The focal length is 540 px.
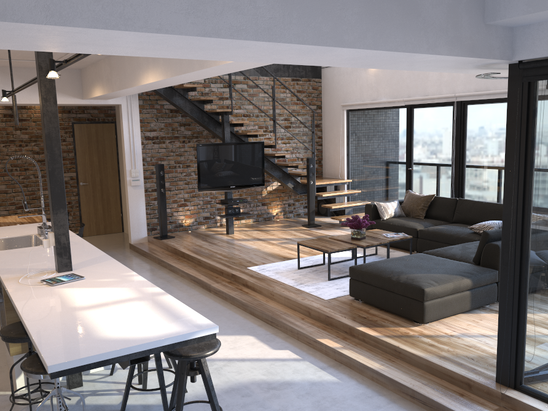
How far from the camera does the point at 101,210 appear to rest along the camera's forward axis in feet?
34.2

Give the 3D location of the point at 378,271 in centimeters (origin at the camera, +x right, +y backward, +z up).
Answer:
(98, -508, -62)

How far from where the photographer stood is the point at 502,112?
24.4ft

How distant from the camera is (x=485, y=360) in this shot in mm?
3906

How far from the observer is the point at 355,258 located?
6252 millimetres

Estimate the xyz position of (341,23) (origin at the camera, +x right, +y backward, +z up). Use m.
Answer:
(0.31, -2.46, 0.82)

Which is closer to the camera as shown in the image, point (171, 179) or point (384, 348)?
point (384, 348)

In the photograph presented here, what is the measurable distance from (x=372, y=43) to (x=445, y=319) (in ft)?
9.90

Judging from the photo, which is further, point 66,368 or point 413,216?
point 413,216

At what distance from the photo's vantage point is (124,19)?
1.96m

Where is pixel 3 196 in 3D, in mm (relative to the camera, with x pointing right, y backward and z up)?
(-4676, -9557, 157)

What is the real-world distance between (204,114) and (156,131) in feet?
2.79

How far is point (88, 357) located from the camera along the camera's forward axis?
245 cm

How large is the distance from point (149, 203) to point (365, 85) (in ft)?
14.0

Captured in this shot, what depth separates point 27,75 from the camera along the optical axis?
7.98m

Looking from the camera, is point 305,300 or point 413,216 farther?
point 413,216

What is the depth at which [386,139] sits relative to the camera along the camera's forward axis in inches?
370

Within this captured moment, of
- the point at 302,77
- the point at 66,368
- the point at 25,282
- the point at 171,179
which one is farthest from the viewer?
the point at 302,77

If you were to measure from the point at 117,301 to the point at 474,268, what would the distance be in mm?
3342

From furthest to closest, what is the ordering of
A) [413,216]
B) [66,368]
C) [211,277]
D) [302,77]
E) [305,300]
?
[302,77] > [413,216] > [211,277] > [305,300] > [66,368]

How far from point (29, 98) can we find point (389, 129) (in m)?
5.67

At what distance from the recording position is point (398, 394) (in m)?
3.84

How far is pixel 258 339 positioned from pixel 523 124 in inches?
116
